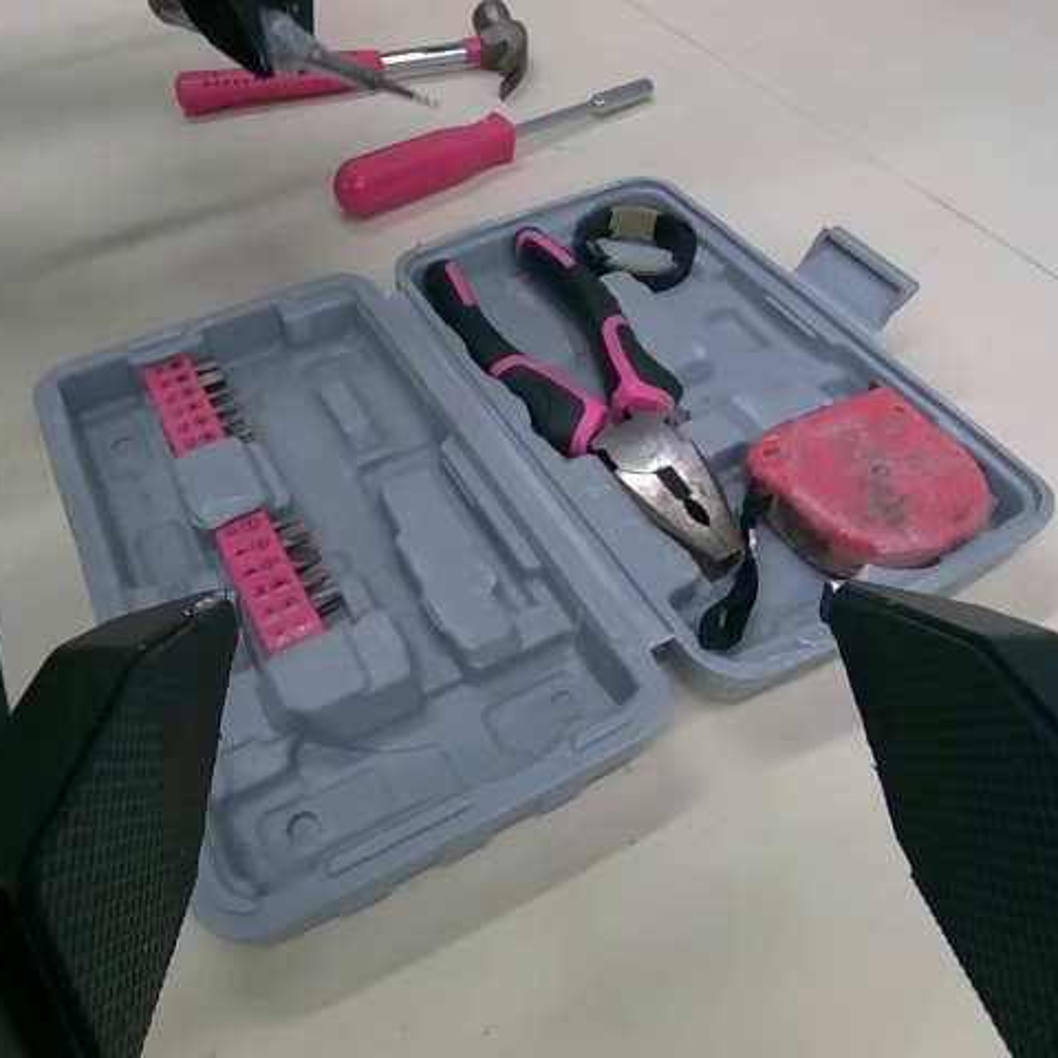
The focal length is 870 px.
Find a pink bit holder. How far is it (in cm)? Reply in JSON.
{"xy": [258, 563], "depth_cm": 24.1}
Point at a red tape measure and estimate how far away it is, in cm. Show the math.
Location: (867, 474)
Opposite edges: (779, 528), (962, 445)
Size in pixels = sqrt((962 - 779)**2 + (528 - 445)**2) = 201 px
Physical size ~ 5.9 cm
Distance from the camera = focal length * physical size / size in pixels = 870 * 5.9 / 201 = 25.5 cm
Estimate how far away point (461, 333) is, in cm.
29.9
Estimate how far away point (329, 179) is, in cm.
40.8
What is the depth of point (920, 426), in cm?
25.5
